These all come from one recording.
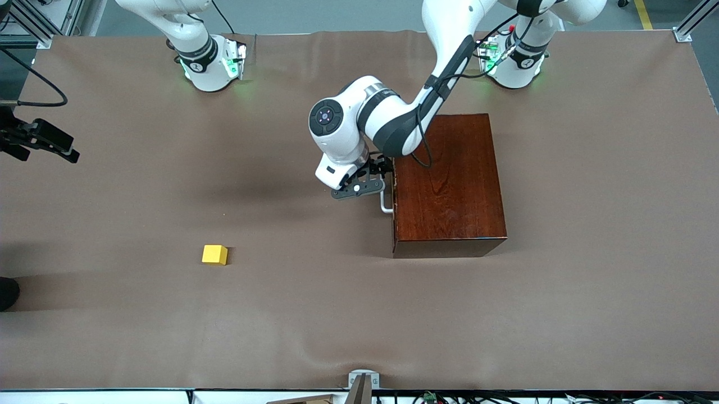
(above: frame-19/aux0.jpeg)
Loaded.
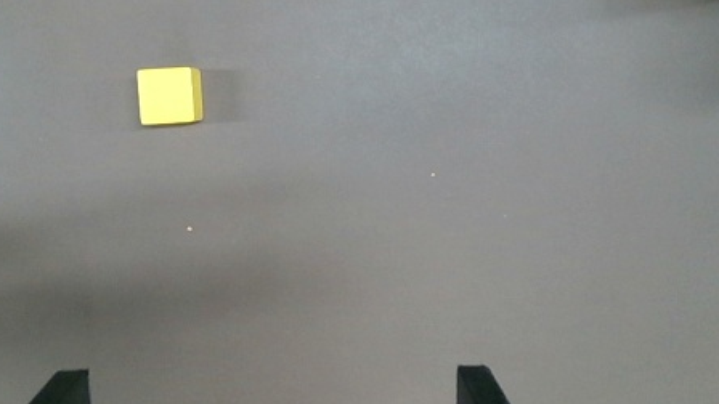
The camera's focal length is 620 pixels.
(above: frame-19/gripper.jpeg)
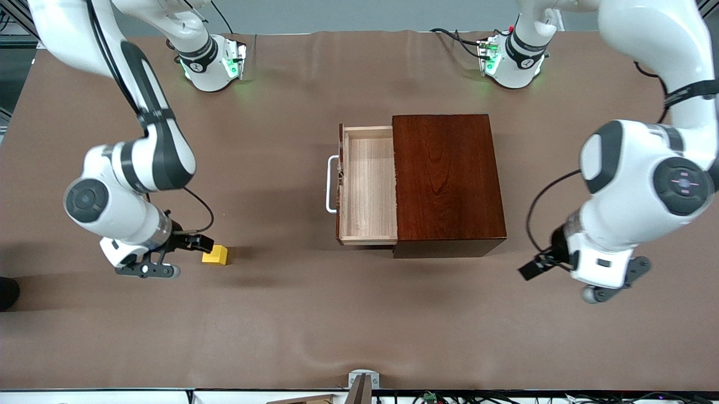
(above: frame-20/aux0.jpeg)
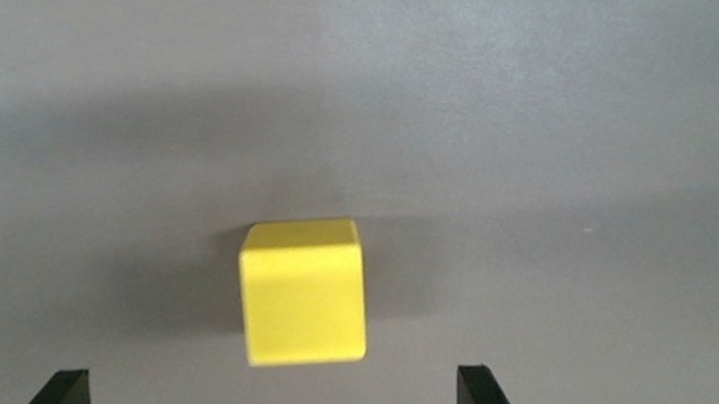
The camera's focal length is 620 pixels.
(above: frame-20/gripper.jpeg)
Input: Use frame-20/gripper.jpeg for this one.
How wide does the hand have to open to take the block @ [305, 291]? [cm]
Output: 5.0 centimetres.
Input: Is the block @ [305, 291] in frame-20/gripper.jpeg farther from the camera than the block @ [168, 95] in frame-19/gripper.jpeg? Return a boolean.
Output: False
